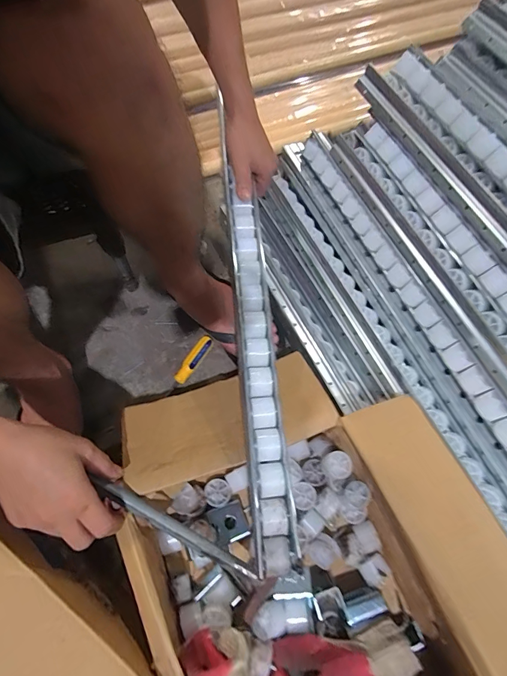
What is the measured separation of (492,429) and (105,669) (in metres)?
0.495

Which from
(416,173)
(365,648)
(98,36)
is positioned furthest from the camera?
(416,173)

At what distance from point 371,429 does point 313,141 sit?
511 millimetres

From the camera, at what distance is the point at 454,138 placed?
0.489m

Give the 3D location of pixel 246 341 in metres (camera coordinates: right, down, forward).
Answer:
(-0.008, 0.005, 0.435)

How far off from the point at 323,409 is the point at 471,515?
205 millimetres

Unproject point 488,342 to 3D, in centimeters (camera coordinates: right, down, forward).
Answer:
(29.5, 0.6, 46.0)

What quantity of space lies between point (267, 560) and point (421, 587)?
205 mm

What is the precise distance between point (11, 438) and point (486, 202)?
0.582m

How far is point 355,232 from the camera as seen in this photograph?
1.976ft

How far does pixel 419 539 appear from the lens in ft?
1.257

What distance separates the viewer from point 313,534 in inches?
18.41

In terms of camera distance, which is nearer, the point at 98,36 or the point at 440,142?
the point at 98,36

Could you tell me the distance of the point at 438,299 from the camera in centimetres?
50.4

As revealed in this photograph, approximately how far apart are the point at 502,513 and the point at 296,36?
1.110m

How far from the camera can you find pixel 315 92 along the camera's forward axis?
2.874 feet

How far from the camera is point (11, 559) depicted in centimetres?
35.2

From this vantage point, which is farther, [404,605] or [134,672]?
[404,605]

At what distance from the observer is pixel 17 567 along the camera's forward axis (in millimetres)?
350

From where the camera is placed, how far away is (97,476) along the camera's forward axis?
372 mm

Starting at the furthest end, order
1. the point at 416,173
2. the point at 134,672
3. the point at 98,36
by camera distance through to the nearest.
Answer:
the point at 416,173 → the point at 134,672 → the point at 98,36

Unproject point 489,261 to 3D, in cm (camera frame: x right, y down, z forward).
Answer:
(30.0, -9.7, 46.5)
